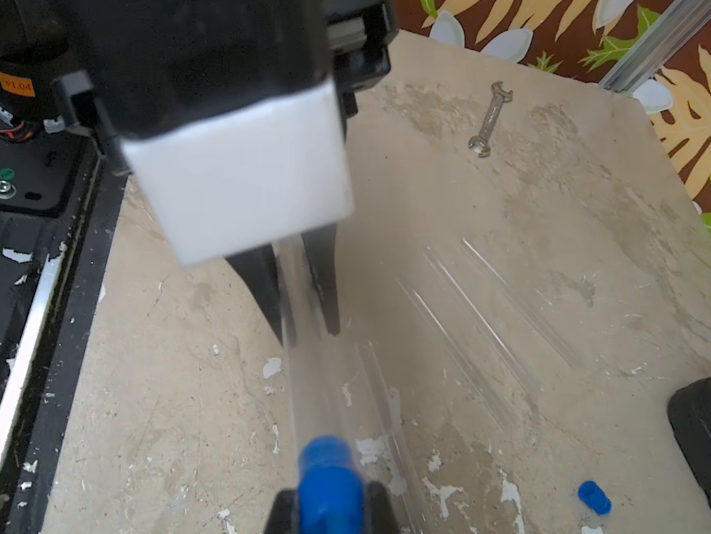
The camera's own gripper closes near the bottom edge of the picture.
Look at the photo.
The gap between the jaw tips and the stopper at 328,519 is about 13 millimetres.
